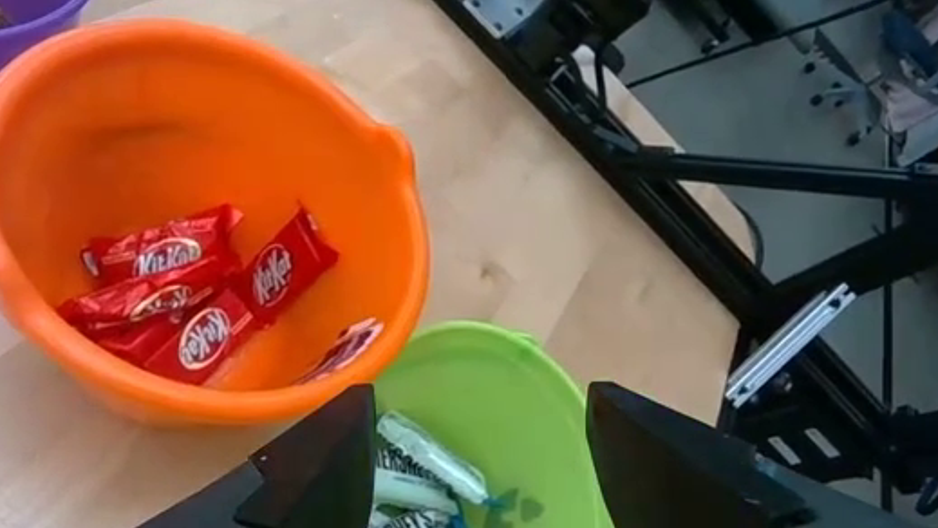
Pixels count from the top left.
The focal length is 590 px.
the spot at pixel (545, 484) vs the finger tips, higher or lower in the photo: lower
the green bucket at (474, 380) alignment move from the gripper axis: right by 2 centimetres / down by 9 centimetres
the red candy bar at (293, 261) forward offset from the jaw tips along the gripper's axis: 21 centimetres
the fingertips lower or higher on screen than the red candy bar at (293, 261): lower
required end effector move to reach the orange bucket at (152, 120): left by 13 centimetres / up by 5 centimetres / forward by 18 centimetres
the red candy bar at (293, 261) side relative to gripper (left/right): left
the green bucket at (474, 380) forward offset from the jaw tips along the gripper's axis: 19 centimetres
